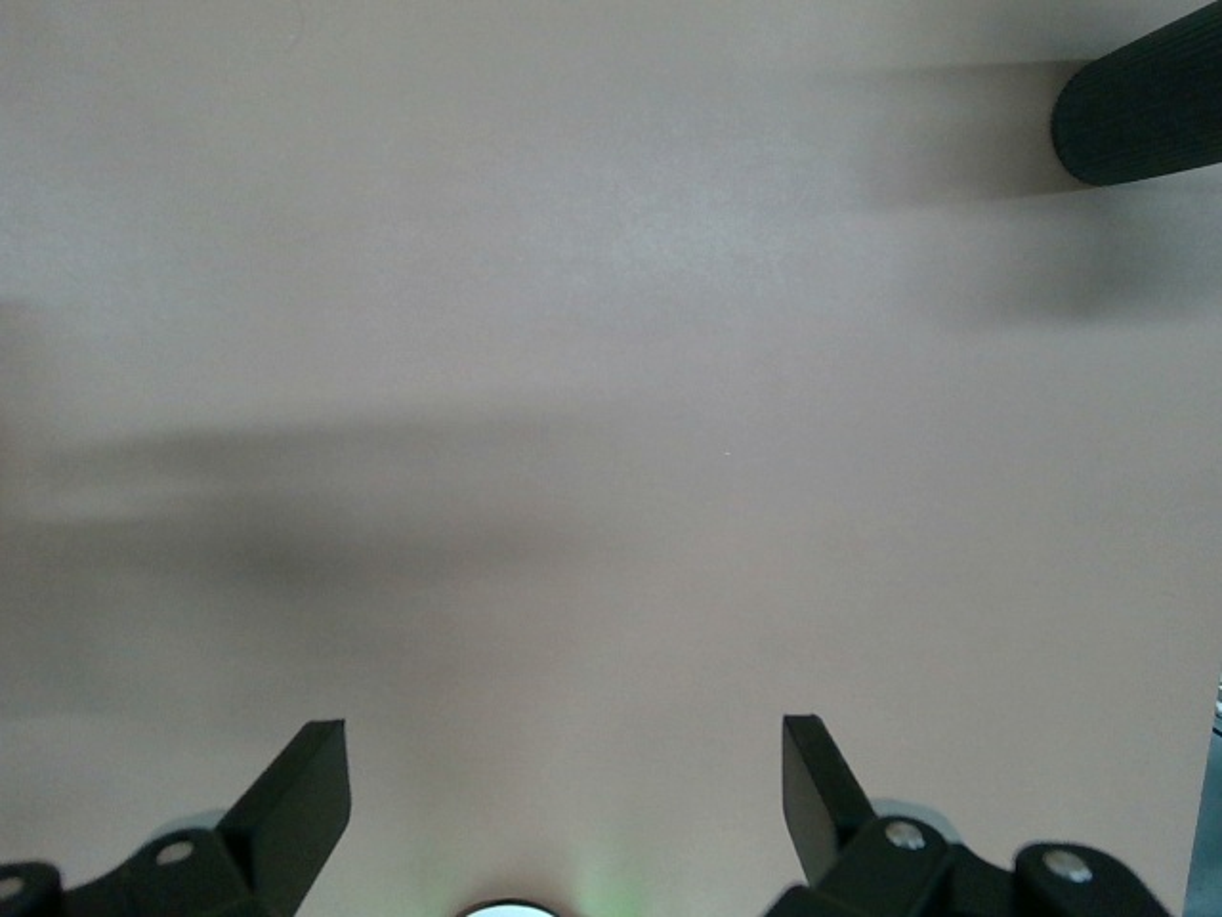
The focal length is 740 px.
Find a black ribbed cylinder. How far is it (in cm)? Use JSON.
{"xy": [1138, 113], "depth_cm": 48.1}
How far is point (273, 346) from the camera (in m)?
0.586
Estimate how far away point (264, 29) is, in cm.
53.8
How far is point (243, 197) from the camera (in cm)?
56.2
